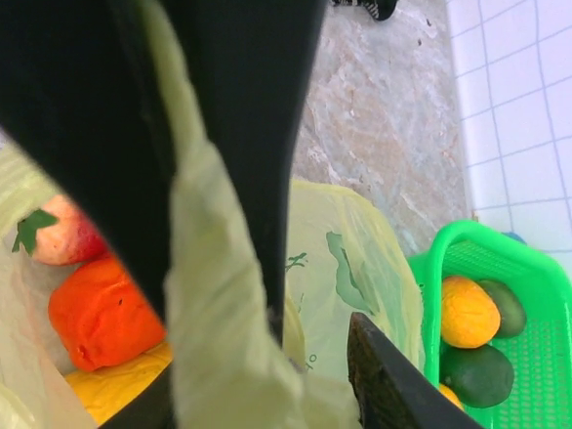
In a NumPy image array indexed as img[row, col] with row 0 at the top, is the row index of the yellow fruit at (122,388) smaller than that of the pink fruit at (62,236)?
No.
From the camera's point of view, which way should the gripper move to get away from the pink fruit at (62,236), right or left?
Right.
